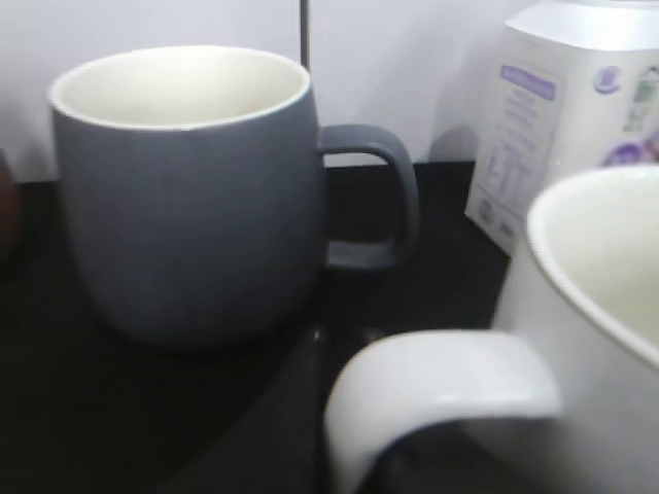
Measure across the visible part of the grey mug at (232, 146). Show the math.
True span: about 10.9 cm
Opposite edges: (219, 46), (257, 333)
Span in pixels = sqrt((257 - 219)^2 + (333 - 46)^2) = 290 px
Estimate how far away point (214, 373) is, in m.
0.17
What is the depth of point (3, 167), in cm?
20.8
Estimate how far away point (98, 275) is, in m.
0.16
